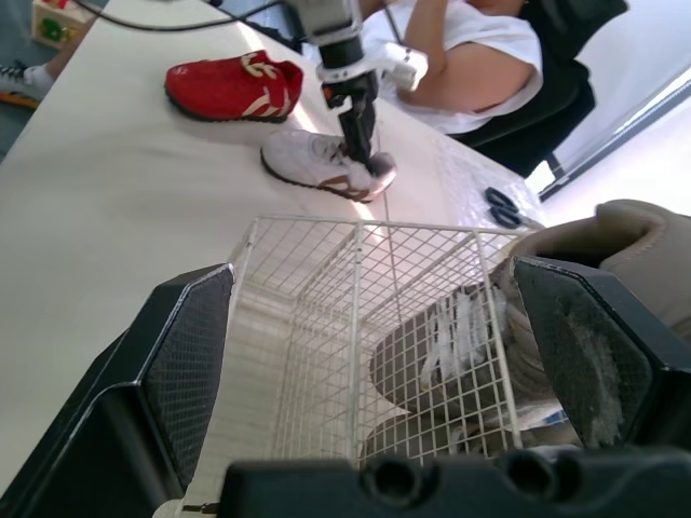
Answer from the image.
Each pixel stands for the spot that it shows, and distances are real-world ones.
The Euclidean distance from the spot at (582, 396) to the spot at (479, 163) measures 0.754m.
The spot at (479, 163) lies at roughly 0.774m from the camera.
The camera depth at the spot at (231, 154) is 0.463m.
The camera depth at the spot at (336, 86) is 0.445m.
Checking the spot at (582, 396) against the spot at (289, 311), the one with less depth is the spot at (582, 396).
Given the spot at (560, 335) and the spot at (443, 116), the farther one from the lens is the spot at (443, 116).
